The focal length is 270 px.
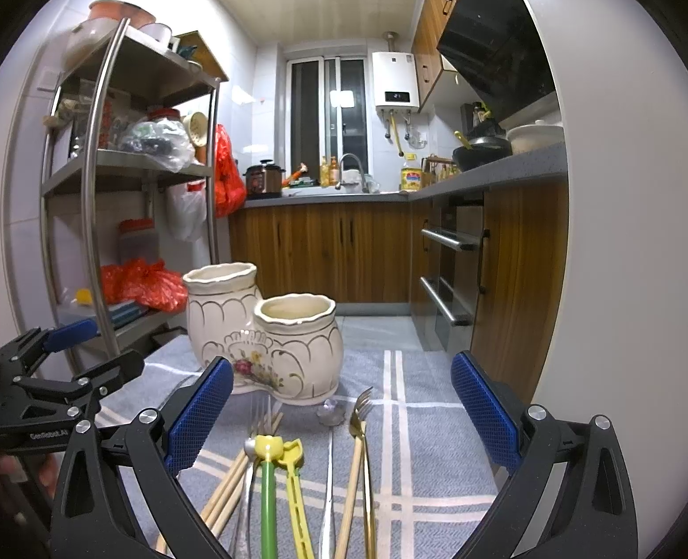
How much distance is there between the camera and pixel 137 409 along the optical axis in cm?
21.1

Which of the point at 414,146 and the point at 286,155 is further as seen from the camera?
the point at 286,155

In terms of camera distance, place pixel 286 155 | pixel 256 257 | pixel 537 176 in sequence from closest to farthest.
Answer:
pixel 537 176, pixel 256 257, pixel 286 155

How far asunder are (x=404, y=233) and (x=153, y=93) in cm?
154.6

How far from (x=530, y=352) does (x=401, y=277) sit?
4.439ft

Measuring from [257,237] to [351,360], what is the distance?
1.54m

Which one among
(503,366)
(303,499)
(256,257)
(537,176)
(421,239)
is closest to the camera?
(303,499)

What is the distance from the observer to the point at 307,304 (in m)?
0.30

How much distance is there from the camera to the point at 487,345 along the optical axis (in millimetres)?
546

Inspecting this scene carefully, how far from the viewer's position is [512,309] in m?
0.44

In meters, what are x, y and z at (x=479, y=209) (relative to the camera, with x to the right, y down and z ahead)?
(0.329, -0.172, 0.591)

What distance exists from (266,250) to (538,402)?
67.65 inches

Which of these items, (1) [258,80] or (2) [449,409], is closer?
(2) [449,409]

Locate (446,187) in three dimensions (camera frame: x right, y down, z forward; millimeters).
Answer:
(319, -288, 777)

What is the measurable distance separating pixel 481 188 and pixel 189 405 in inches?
26.00

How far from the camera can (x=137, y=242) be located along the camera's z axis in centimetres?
77.5

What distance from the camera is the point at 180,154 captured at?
2.107ft

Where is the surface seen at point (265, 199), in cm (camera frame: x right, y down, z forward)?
(-50.0, -51.0, 163.7)

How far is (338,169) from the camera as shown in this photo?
2115 millimetres

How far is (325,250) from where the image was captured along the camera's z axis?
170.1 centimetres

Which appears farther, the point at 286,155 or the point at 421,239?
the point at 286,155

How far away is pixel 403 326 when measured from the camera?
1620 mm

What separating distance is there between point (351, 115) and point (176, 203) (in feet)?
5.80
